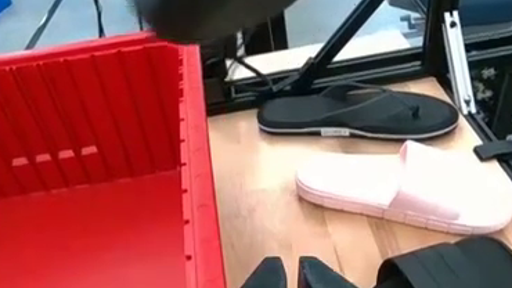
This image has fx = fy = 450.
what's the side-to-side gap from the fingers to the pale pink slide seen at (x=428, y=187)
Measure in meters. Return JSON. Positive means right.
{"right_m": 0.188}

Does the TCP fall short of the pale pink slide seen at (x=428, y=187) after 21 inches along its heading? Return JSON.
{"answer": false}

